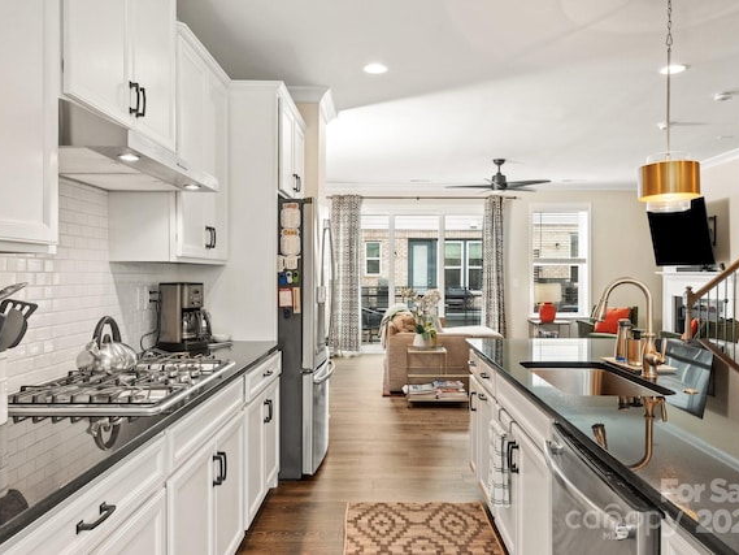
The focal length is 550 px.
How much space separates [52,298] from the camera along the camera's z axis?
2.14m

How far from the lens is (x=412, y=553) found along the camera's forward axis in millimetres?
2587

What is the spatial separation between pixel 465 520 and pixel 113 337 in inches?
77.5

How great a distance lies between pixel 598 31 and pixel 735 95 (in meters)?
1.97

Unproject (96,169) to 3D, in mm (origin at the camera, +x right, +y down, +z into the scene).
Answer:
(-991, -392, 2022)

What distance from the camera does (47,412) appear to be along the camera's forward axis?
1.61m

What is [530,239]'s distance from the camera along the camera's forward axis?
8853 millimetres

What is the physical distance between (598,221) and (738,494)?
340 inches

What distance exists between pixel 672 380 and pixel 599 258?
737cm

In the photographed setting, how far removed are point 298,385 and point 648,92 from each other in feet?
11.3

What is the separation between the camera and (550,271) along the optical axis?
8.91m

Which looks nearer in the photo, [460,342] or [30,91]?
[30,91]

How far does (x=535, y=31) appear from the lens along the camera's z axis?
10.3 ft

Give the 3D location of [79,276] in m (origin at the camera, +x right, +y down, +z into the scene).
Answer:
(-1.21, -0.01, 2.33)

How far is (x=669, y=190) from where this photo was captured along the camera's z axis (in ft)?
8.09

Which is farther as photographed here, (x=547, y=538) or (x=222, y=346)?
(x=222, y=346)

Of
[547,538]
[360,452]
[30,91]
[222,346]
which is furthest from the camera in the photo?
[360,452]

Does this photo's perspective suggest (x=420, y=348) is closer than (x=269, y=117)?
No

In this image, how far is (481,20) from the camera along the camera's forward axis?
298 centimetres

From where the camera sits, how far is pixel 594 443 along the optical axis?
4.21 ft

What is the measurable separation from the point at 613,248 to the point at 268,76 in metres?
6.87

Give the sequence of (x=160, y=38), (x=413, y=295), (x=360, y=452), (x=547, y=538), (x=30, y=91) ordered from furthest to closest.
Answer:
1. (x=413, y=295)
2. (x=360, y=452)
3. (x=160, y=38)
4. (x=547, y=538)
5. (x=30, y=91)

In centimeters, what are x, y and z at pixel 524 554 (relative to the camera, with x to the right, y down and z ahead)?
(58, 103, 205)
